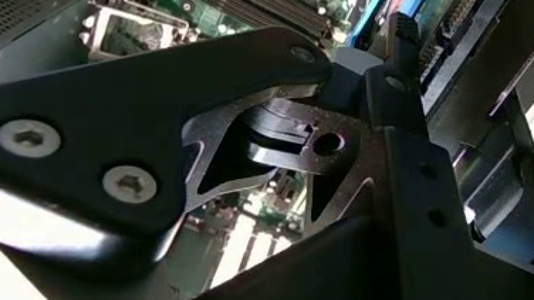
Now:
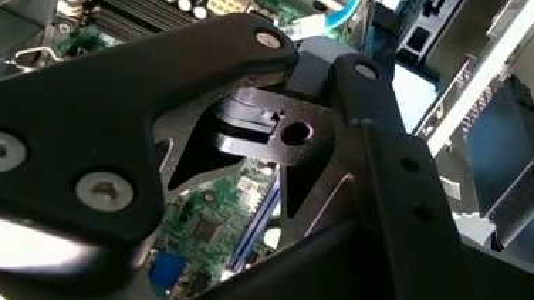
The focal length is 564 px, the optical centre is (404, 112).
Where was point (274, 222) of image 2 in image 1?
hidden
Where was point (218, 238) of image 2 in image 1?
hidden
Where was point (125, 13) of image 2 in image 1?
out of view
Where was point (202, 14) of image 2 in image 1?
out of view
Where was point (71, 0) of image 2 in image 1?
out of view
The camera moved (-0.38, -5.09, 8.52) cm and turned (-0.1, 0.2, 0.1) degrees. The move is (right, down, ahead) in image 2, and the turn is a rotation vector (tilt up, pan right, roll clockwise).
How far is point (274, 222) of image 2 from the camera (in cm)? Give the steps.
In image 1: hidden, so can't triangulate
Depth ≈ 39.7 cm
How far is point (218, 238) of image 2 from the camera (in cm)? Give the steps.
In image 1: hidden, so can't triangulate
Depth ≈ 40.8 cm
